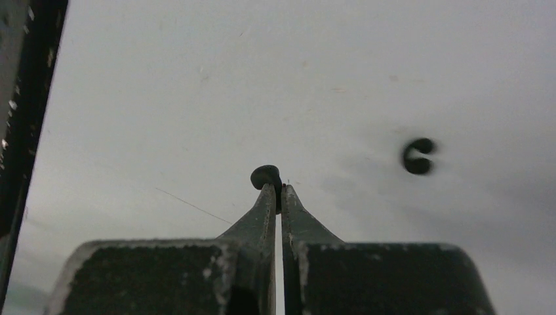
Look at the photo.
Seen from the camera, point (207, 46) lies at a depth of 19.1 centimetres.
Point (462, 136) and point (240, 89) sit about 16.4 centimetres from each other.
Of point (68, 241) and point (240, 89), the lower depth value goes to point (240, 89).
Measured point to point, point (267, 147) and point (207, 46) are 8.1 centimetres apart.
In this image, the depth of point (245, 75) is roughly 19.6 centimetres.
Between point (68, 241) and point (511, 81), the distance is 36.7 centimetres.
